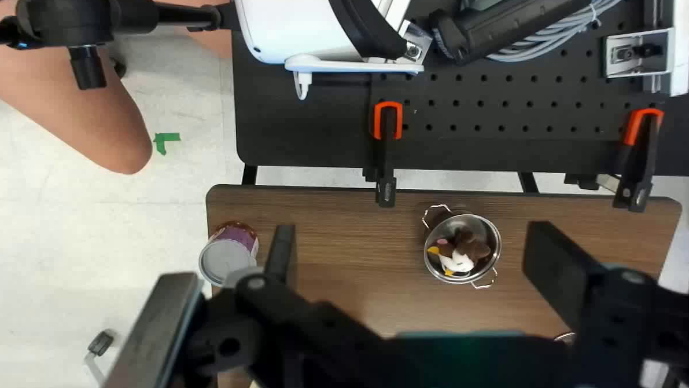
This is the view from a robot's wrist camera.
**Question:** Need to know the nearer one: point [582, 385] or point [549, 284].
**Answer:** point [582, 385]

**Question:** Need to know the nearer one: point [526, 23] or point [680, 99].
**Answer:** point [526, 23]

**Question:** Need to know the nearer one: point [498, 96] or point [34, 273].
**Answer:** point [498, 96]

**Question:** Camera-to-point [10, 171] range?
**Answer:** 49.0 in

